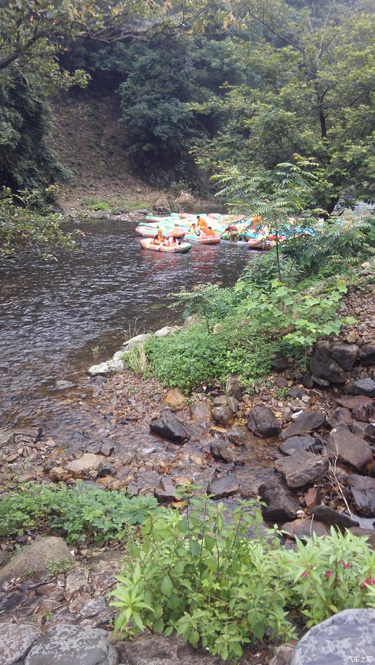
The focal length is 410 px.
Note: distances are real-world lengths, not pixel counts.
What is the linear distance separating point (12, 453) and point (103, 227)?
1768 cm

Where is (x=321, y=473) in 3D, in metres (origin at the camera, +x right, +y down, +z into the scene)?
(1.33, 1.40, 4.04)

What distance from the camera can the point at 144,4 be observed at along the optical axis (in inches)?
172

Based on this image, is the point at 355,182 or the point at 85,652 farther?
the point at 355,182

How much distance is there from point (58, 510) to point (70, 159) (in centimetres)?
3140

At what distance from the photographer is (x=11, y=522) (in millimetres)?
3467

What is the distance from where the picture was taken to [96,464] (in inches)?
184

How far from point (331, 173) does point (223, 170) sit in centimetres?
292

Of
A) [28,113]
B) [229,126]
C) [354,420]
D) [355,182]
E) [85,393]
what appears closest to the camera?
[354,420]

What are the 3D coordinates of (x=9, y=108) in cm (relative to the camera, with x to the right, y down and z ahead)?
(-840, -1056, 1919)

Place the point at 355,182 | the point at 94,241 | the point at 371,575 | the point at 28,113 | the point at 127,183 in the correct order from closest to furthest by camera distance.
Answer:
the point at 371,575, the point at 355,182, the point at 94,241, the point at 28,113, the point at 127,183

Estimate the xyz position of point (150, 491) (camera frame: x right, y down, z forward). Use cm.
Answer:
(-39, 167, 429)

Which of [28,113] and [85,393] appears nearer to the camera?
[85,393]

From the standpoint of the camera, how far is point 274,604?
1807 millimetres

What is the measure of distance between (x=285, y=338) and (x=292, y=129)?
5948mm

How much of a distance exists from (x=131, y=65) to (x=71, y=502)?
36.5 m

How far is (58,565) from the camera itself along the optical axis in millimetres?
2922

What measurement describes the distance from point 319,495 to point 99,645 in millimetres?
2647

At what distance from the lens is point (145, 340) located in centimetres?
757

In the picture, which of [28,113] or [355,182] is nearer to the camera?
[355,182]

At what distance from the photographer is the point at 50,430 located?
556cm

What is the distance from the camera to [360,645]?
1.46 metres

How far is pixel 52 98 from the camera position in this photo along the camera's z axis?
33250 millimetres
